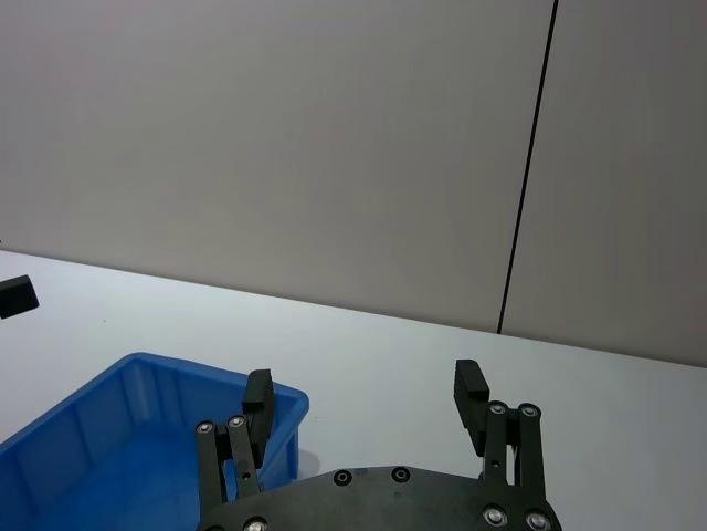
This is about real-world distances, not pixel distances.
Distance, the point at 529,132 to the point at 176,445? Straight line: 47.6 centimetres.
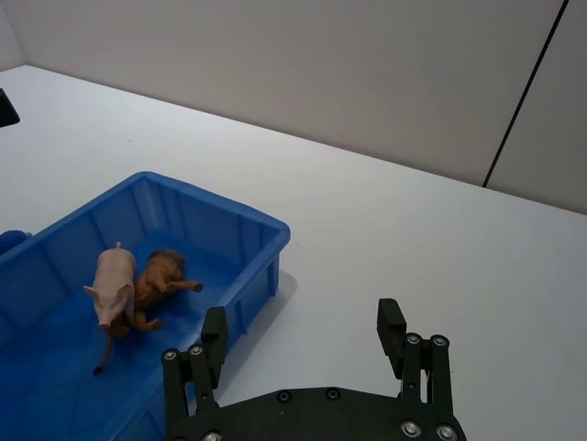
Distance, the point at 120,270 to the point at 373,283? Straight line: 23.0 centimetres.
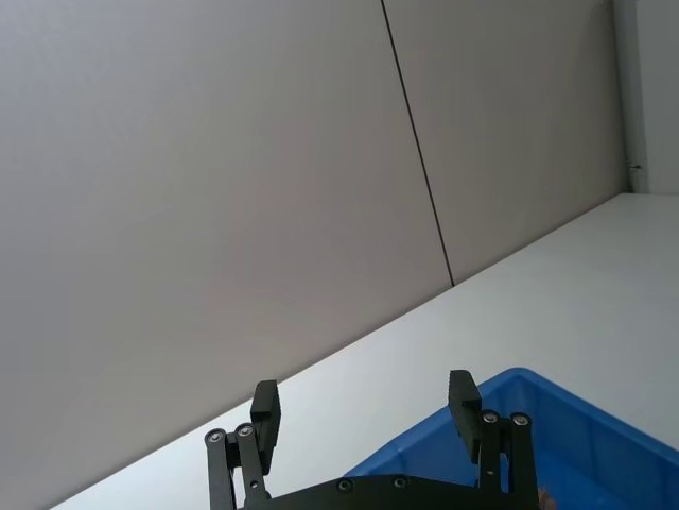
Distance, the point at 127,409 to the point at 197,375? Straight line: 8.3 centimetres.
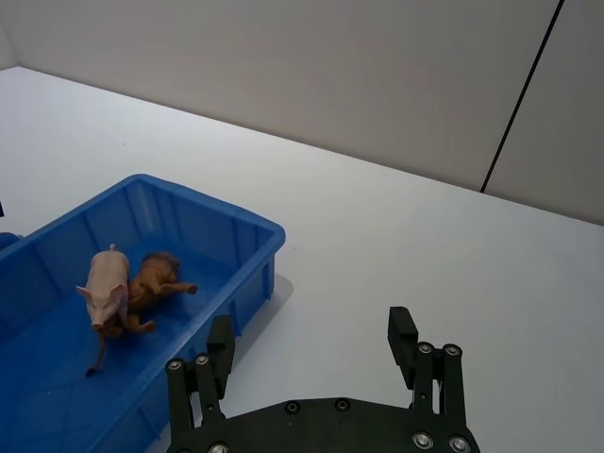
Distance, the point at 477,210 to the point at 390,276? Straight line: 17.4 centimetres.
